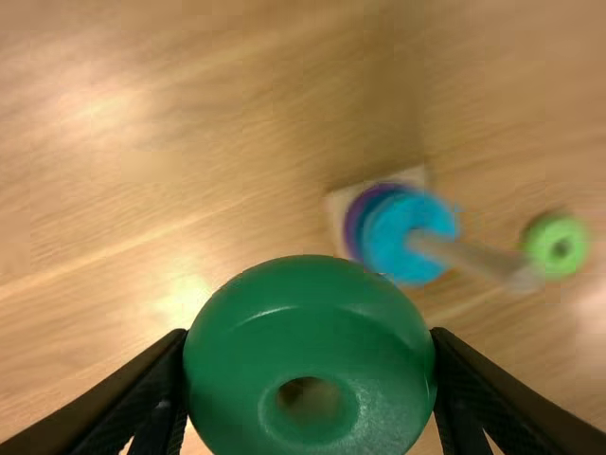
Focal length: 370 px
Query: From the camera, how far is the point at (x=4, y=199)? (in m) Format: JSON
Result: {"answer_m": 0.290}
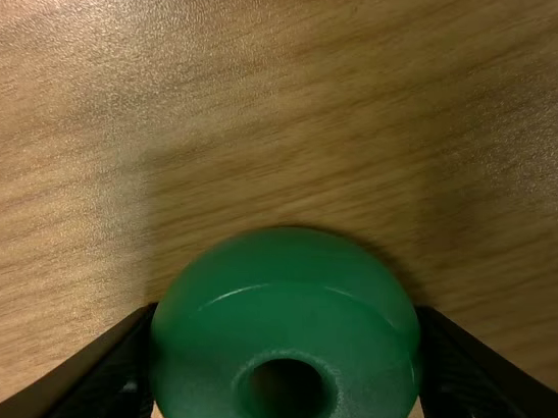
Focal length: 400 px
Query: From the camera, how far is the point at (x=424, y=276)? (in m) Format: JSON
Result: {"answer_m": 0.092}
